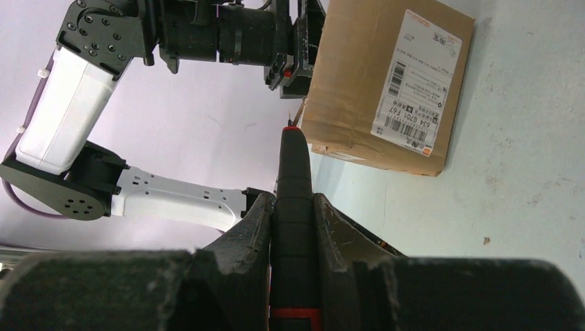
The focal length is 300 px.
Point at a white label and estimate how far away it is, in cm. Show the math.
Pixel: (407, 121)
Endpoints: (400, 145), (435, 25)
Span in the image = sqrt((435 - 400)^2 + (145 - 25)^2) = 125 px
Actual span: about 12.9 cm
Depth = focal length * actual span / span in the image = 300 * 12.9 / 125 = 31.0 cm
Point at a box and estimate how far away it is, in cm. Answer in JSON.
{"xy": [383, 100], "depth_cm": 28.5}
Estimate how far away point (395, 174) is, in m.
0.39
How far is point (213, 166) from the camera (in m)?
0.80
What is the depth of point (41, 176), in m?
0.35
